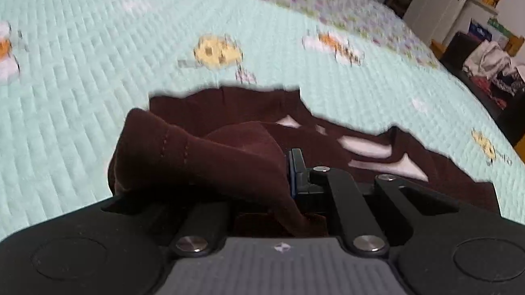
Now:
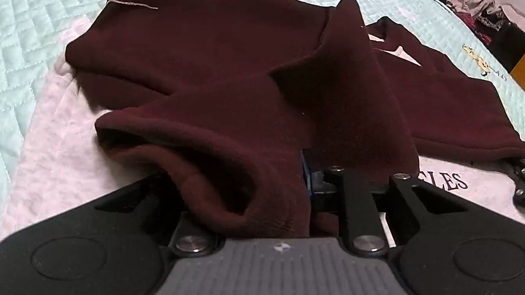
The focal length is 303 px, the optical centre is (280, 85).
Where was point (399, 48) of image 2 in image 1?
[405, 156]
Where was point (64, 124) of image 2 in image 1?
hidden
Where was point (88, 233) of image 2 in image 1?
on the gripper
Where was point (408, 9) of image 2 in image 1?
[422, 99]
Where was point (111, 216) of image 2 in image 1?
on the gripper
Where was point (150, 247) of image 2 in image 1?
on the gripper
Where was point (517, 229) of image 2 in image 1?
on the gripper
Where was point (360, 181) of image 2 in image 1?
on the gripper
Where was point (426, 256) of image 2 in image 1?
on the gripper
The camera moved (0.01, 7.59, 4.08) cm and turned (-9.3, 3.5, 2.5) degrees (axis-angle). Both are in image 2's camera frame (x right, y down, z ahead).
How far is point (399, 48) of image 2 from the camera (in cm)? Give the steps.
In image 1: (405, 156)
Lens distortion: too large to triangulate
Depth ≈ 35.7 cm
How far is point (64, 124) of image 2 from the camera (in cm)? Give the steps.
In image 1: hidden, so can't triangulate
Depth ≈ 12.1 cm
